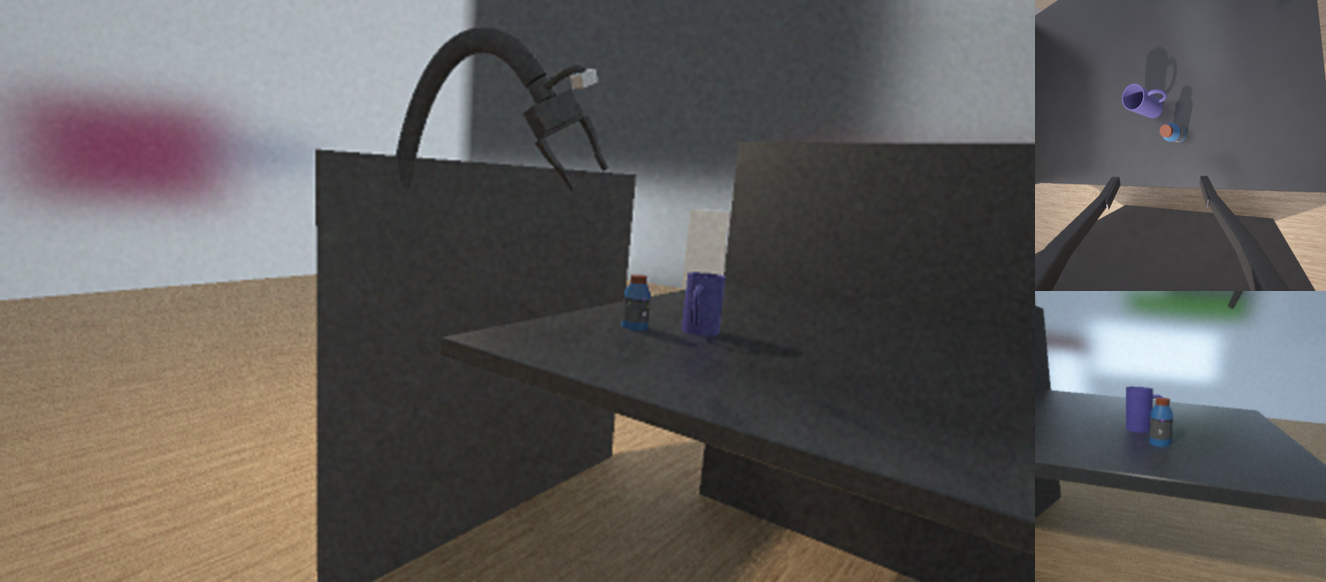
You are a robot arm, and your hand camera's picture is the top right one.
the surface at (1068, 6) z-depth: 60.4cm
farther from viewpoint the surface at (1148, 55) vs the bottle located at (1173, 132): the surface at (1148, 55)
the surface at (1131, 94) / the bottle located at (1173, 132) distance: 16.7cm
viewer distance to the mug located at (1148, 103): 37.9cm
